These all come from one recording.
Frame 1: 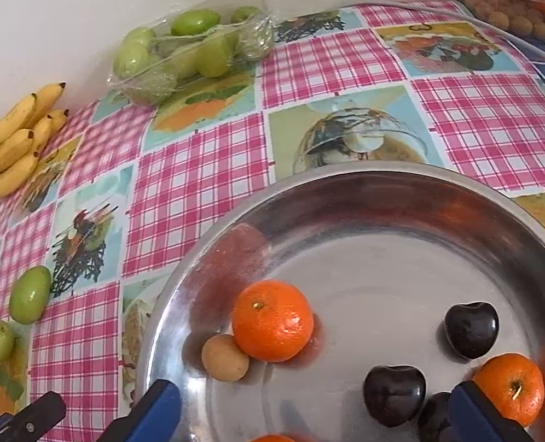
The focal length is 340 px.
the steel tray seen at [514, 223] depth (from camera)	13.7 cm.
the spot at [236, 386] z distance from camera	16.7 cm.
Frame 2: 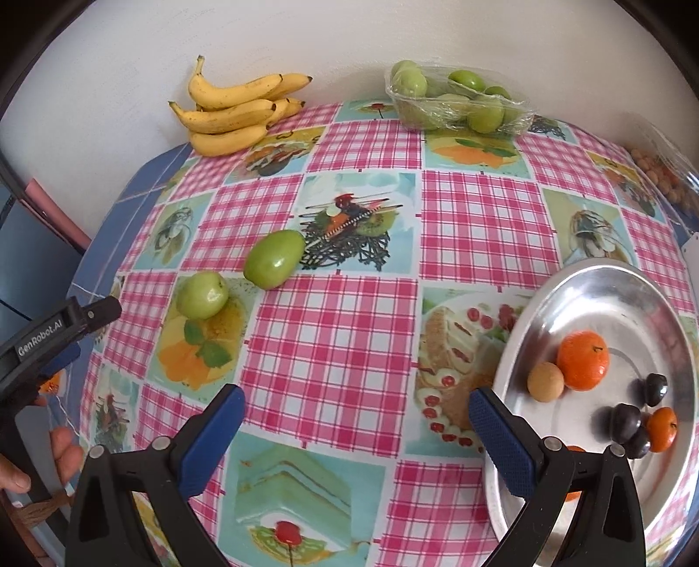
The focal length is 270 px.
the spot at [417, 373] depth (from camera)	16.8 cm.
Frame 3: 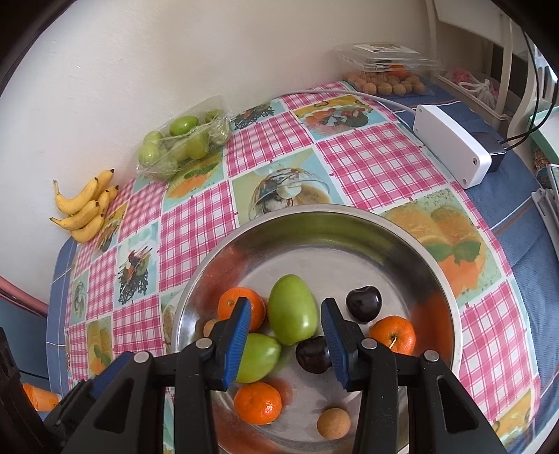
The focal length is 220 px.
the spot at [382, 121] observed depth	24.6 cm.
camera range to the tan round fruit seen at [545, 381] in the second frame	12.8 cm.
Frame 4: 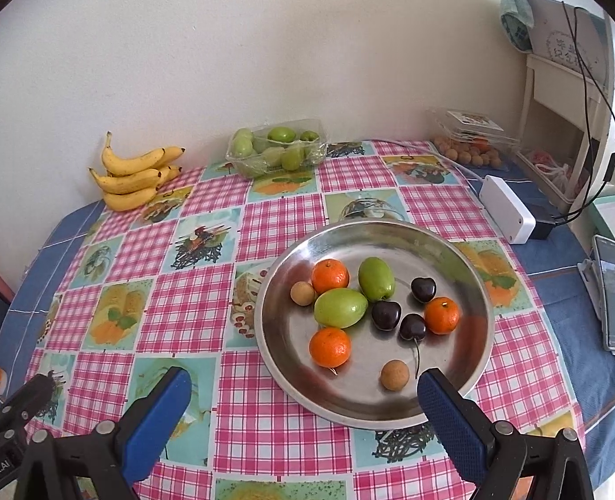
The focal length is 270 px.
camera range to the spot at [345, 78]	47.2 cm.
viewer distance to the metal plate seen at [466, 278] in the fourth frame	25.7 cm.
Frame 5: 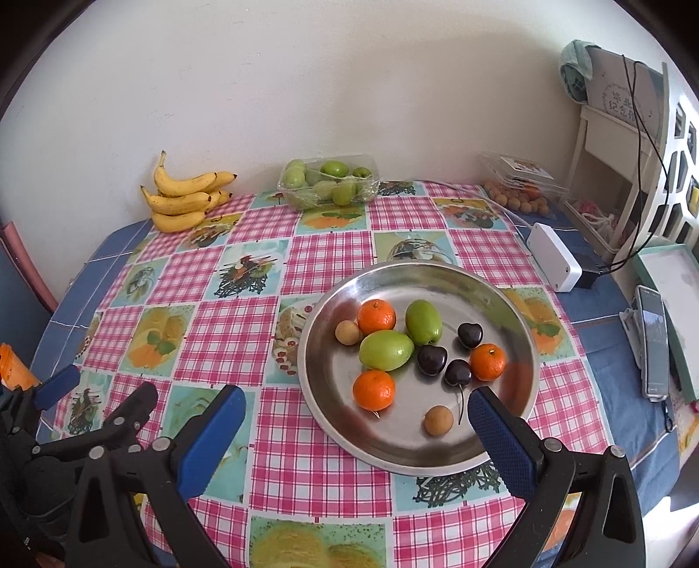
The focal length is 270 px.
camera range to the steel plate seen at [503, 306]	26.6 cm.
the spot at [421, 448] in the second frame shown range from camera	14.7 cm.
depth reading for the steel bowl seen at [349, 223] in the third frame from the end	17.1 cm.
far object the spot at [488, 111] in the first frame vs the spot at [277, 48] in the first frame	The spot at [277, 48] in the first frame.
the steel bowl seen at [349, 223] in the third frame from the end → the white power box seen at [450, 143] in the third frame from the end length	16.6 cm.
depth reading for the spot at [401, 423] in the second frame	15.6 cm.
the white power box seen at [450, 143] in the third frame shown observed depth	16.6 cm.
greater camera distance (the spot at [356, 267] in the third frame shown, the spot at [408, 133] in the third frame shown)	The spot at [408, 133] in the third frame shown.
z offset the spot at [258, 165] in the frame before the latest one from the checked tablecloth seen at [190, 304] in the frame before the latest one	15.3 cm.
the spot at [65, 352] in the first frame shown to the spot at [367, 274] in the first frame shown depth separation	4.4 cm.
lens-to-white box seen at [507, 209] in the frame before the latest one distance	31.6 cm.
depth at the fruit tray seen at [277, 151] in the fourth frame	46.2 cm.
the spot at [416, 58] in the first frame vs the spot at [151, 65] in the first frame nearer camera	The spot at [416, 58] in the first frame.
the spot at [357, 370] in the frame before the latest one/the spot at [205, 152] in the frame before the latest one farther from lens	The spot at [205, 152] in the frame before the latest one.
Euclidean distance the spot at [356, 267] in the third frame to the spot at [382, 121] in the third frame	22.4 cm.
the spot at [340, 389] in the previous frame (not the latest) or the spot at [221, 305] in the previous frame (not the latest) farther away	The spot at [221, 305] in the previous frame (not the latest).
